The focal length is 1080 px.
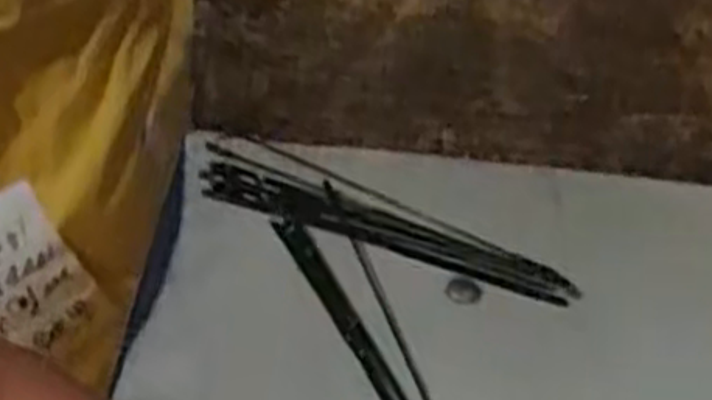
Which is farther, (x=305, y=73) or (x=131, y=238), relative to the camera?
(x=131, y=238)

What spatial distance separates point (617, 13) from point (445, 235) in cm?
14.5

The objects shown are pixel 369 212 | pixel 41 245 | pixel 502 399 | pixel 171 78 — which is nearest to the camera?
pixel 502 399

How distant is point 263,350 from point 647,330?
182 millimetres

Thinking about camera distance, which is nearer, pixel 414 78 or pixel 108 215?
pixel 414 78

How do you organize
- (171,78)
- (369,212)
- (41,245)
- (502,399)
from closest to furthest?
(502,399) < (369,212) < (41,245) < (171,78)

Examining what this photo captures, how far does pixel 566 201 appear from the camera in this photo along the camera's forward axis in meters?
0.572

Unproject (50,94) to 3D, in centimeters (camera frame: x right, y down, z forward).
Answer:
(-26.3, -9.1, 93.8)

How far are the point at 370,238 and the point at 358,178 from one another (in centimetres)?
4.8

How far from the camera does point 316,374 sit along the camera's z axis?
0.470 metres

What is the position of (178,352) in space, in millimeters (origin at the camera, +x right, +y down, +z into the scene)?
(-78, 67, 474)

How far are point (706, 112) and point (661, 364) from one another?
0.501ft

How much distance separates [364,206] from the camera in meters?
0.555

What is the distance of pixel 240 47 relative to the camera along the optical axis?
0.578 metres

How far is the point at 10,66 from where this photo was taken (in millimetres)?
901

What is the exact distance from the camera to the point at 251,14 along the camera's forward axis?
56.9 cm

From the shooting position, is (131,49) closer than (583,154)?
No

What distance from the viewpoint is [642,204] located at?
1.901ft

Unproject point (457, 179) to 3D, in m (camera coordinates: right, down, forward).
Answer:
(0.054, -0.011, 0.578)

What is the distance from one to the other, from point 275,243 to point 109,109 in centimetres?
49.1

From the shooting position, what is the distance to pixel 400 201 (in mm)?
561

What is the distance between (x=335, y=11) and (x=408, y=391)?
21.0cm

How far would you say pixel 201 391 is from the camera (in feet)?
1.511
